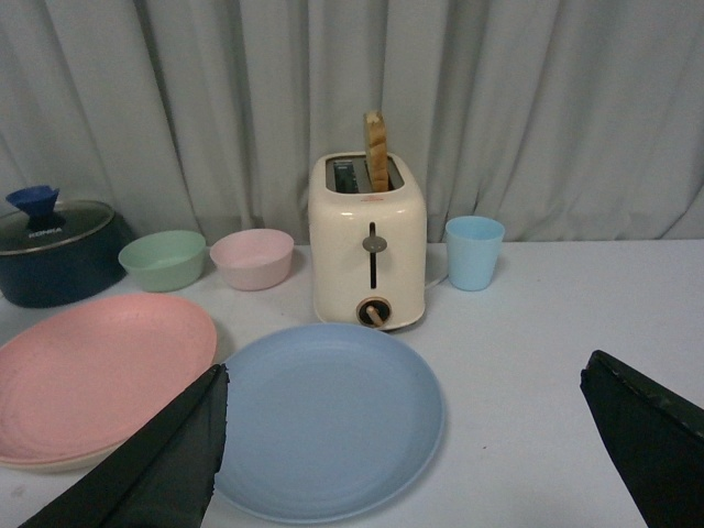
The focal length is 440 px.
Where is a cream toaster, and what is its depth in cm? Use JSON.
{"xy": [367, 233], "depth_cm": 44.6}
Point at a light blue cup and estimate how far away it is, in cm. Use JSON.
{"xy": [473, 230], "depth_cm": 61.0}
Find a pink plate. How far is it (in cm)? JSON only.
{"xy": [91, 373], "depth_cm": 46.8}
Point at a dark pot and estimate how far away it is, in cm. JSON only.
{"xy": [59, 253], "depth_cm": 56.0}
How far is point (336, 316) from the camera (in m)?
0.503
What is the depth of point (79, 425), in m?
0.407
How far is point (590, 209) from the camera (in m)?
0.673
